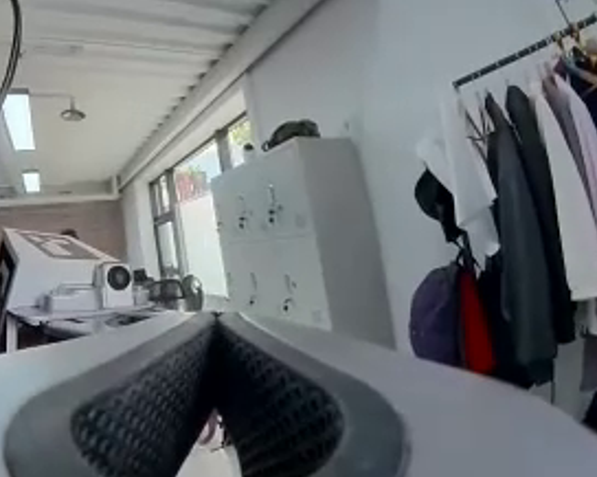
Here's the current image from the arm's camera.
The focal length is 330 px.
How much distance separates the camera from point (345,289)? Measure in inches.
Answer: 62.7 inches.
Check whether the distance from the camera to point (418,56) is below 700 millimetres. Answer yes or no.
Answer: No.
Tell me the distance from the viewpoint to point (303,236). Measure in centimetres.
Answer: 155.3 centimetres.
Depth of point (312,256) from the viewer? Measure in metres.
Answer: 1.536 metres.
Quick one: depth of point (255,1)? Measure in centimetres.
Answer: 176.6 centimetres.
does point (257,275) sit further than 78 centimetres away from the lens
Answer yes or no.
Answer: Yes.
